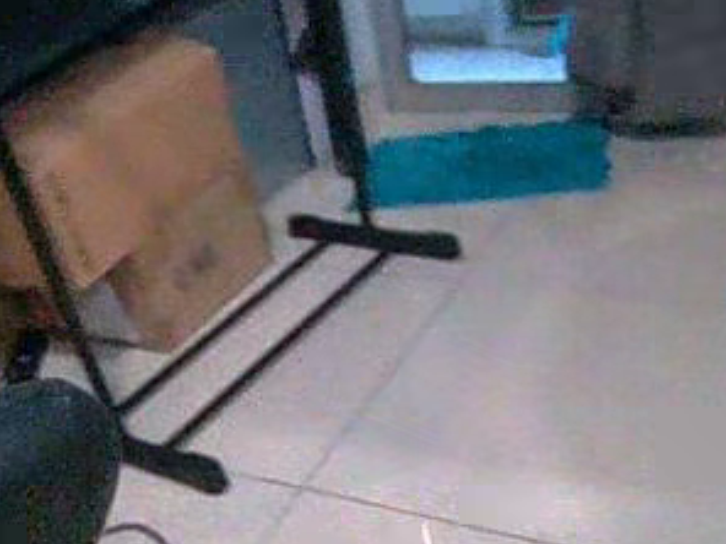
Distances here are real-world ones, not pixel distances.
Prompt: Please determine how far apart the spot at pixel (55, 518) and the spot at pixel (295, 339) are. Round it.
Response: Just about 148 cm.

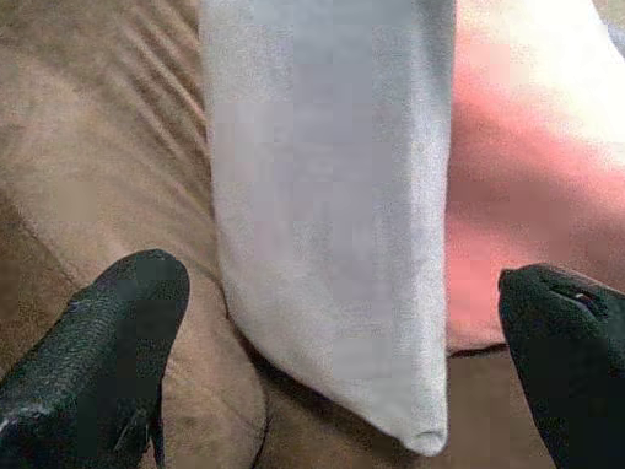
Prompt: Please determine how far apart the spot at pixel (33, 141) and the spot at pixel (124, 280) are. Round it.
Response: Just about 35 cm.

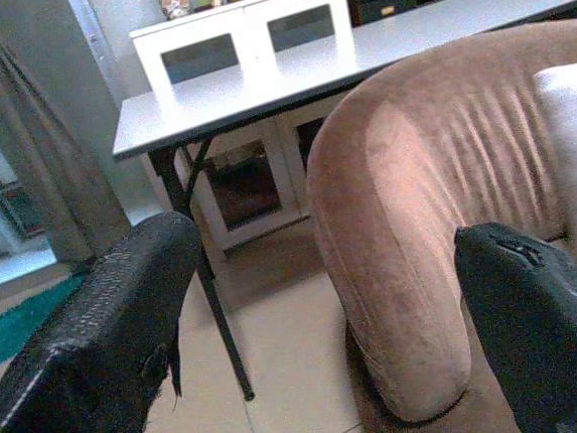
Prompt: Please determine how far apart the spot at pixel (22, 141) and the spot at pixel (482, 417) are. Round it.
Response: Just about 145 cm.

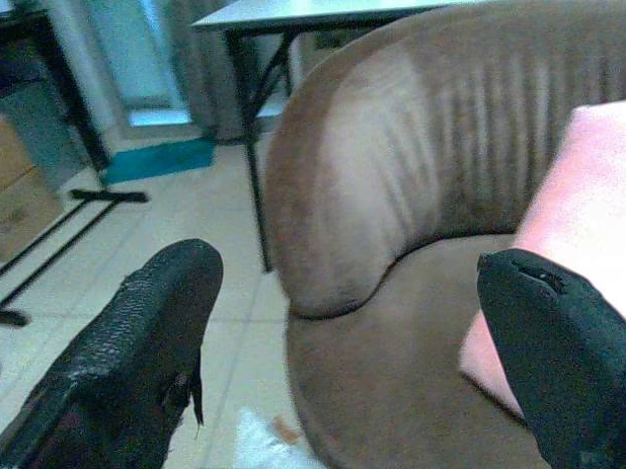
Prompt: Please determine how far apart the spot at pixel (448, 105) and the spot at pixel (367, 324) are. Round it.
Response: Just about 37 cm.

